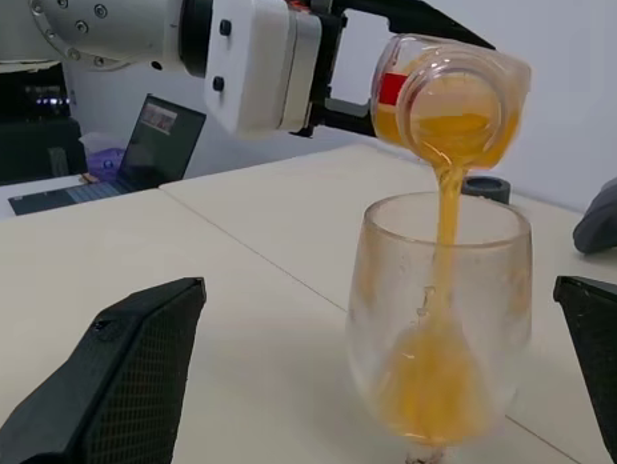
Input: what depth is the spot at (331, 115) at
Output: around 24.9 centimetres
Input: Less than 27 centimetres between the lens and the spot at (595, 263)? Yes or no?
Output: no
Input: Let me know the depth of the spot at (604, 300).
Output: around 8.4 centimetres
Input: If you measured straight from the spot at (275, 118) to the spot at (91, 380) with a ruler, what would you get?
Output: around 14.3 centimetres
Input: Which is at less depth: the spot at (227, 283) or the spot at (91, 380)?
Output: the spot at (91, 380)
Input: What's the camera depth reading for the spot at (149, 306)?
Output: around 7.9 centimetres
